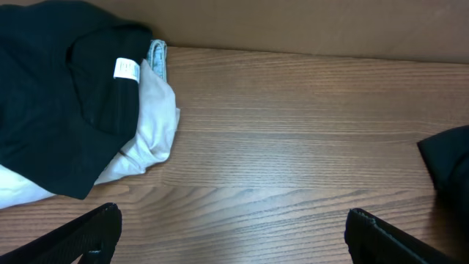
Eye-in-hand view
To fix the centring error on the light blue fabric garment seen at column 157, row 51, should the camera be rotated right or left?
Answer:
left
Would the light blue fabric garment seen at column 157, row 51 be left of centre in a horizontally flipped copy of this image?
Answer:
no
